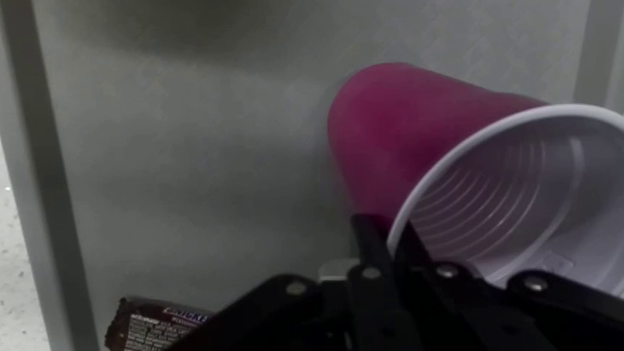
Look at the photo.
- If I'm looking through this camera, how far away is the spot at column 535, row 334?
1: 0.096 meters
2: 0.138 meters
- 1
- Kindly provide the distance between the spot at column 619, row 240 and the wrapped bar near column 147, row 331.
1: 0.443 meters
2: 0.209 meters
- 2
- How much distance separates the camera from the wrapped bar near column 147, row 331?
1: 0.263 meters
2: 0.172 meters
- 1
